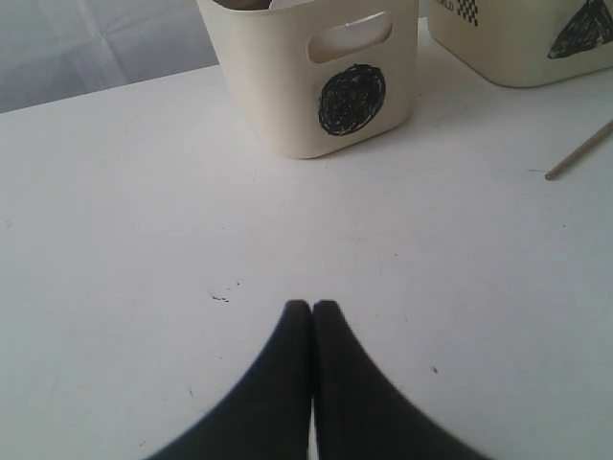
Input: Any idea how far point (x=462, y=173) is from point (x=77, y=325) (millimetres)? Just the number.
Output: 330
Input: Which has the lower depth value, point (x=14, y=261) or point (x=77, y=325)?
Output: point (x=77, y=325)
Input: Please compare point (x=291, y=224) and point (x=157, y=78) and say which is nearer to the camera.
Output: point (x=291, y=224)
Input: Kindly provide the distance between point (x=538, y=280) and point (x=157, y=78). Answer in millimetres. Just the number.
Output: 645
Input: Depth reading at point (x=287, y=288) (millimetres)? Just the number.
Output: 340
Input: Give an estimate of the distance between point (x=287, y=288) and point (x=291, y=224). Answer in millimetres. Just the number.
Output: 72
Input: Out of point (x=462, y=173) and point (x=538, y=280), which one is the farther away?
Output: point (x=462, y=173)
